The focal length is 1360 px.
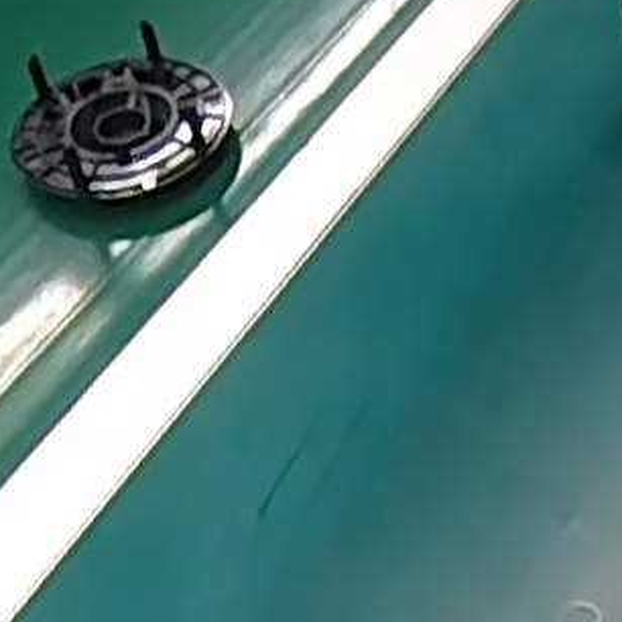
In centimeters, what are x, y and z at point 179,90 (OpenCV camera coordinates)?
(-6.2, -10.5, 65.3)

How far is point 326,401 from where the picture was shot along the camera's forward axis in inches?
21.09

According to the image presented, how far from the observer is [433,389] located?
53.2cm

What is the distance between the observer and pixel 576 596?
46.8 centimetres

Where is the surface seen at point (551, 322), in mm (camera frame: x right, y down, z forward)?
(98, 5, 553)

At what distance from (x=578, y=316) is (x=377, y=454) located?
106 mm

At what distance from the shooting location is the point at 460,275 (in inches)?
22.64

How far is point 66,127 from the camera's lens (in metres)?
0.641

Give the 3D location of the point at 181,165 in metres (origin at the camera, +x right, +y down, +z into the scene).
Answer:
(-0.058, -0.065, 0.618)

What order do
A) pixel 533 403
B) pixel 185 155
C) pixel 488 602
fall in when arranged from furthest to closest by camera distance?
pixel 185 155
pixel 533 403
pixel 488 602

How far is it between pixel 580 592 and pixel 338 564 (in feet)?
0.277

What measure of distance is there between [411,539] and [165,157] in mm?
225

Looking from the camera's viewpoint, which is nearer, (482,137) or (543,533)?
(543,533)

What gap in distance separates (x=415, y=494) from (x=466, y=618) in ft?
0.174

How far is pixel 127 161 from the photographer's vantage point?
0.626 m

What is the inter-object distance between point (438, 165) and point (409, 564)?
20.6cm

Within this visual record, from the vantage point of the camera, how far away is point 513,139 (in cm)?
62.5

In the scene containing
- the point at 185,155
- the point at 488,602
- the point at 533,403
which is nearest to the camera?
the point at 488,602

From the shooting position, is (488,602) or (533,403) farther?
(533,403)

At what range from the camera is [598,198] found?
597 mm

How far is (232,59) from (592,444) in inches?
12.65

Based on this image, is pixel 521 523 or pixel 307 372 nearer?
pixel 521 523

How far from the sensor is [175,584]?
0.491m
